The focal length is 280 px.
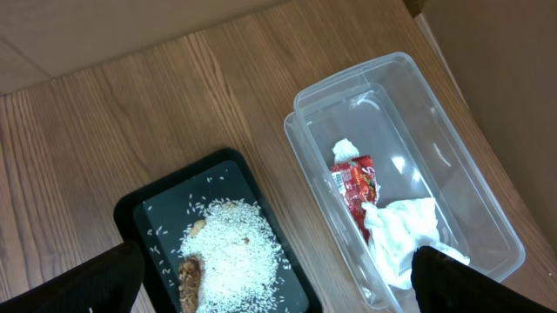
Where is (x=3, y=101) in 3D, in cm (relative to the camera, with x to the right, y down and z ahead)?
(-40.7, -8.3, 41.1)

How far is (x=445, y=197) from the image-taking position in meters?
0.454

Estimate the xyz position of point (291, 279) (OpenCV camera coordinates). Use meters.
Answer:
(0.015, 0.176, 0.408)

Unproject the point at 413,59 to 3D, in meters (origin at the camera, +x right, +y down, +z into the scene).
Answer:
(0.247, -0.182, 0.520)

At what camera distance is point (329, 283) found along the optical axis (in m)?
0.414

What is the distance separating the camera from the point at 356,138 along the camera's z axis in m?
0.467

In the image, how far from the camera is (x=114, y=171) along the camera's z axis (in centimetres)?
40.9

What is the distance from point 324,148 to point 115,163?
1.038 feet

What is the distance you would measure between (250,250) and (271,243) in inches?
1.26

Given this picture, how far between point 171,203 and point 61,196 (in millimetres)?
151

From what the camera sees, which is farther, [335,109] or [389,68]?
[335,109]

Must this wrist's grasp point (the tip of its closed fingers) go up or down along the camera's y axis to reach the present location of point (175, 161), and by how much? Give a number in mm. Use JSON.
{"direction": "up", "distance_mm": 28}

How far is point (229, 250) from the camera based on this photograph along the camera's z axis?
1.322 ft

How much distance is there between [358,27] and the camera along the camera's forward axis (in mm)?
519

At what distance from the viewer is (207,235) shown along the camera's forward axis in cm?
40.4

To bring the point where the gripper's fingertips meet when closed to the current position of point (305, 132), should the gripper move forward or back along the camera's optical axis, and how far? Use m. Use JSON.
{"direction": "forward", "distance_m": 0.277}

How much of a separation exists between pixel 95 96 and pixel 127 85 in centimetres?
4.9

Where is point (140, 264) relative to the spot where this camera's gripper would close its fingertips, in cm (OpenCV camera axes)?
(-4.6, 0.2, -0.1)

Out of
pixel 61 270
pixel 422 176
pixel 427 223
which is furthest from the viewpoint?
pixel 422 176

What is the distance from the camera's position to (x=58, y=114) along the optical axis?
416 mm

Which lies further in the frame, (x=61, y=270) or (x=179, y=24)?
(x=179, y=24)

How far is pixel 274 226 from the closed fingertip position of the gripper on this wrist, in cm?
33.3

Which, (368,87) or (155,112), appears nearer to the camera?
(155,112)

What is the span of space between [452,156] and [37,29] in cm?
56.6

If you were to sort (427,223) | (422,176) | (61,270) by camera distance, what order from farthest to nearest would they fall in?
(422,176) > (427,223) > (61,270)

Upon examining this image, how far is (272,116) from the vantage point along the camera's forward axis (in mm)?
458

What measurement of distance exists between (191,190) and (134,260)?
1.102 feet
